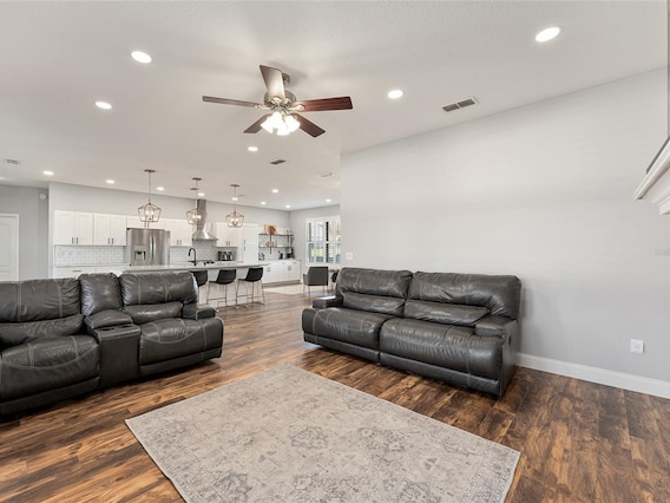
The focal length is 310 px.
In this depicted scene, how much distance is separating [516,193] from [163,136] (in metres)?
4.59

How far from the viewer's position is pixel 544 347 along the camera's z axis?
3417 mm

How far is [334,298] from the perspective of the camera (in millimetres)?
4419

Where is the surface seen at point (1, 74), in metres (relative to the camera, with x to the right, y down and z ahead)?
(-3.01, -1.59, 2.59)

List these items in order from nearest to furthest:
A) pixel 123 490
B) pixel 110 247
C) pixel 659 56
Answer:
pixel 123 490
pixel 659 56
pixel 110 247

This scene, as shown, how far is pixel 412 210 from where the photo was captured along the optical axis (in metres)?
4.46

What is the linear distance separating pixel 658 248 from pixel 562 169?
1.07m

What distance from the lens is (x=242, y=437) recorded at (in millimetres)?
2081

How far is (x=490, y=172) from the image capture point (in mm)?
3780

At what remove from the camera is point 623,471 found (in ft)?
6.17

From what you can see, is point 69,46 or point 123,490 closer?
point 123,490

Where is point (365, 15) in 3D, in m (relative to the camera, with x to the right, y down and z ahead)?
(0.20, -1.61, 2.10)

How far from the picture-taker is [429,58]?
8.55 feet

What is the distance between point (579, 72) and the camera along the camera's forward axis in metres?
2.89

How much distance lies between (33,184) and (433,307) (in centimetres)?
921

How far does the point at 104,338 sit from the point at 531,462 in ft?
11.3

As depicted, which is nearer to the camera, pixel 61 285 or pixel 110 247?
pixel 61 285

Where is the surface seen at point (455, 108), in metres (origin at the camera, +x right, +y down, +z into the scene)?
(1.36, -1.63, 3.55)

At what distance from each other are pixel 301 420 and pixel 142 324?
2.10m

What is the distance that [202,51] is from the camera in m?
2.40

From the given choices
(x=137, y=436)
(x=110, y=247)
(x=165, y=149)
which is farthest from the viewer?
(x=110, y=247)

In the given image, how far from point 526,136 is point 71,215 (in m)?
8.86
